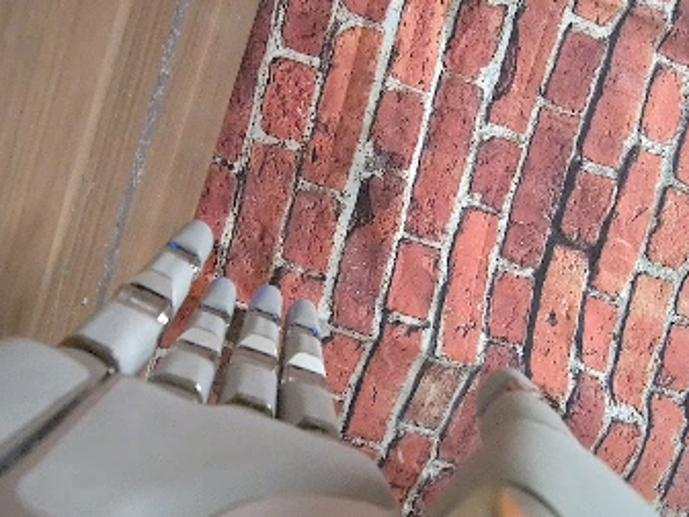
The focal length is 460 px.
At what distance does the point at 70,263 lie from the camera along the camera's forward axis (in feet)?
0.758

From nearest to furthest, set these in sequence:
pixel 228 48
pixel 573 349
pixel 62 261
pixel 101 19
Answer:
1. pixel 101 19
2. pixel 62 261
3. pixel 228 48
4. pixel 573 349

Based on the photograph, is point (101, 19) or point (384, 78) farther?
point (384, 78)

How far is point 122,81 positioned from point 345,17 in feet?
1.264

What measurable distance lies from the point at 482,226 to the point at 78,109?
1.621 ft

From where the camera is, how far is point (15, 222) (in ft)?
0.563

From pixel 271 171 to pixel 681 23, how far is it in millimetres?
541

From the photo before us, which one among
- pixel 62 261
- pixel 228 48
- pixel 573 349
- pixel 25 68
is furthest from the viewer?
pixel 573 349

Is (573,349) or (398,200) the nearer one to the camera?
(398,200)

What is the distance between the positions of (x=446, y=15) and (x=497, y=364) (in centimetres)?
39.6

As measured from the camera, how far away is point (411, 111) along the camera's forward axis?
0.572 m

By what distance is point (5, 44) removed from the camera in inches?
5.54

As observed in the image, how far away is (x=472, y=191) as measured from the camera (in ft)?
1.951

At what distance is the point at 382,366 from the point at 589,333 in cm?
28.4

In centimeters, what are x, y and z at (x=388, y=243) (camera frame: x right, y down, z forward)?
(5.1, -1.5, 56.4)

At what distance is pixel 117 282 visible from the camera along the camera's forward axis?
1.047 ft

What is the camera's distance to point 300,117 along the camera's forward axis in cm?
55.4

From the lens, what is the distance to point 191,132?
40.1 cm

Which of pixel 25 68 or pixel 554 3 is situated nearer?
pixel 25 68

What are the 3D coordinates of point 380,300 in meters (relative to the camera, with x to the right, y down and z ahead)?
(0.041, 0.049, 0.559)

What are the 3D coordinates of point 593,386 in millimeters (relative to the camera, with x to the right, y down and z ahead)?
(326, 159, 623)

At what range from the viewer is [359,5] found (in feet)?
1.836

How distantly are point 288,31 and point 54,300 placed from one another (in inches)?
16.62
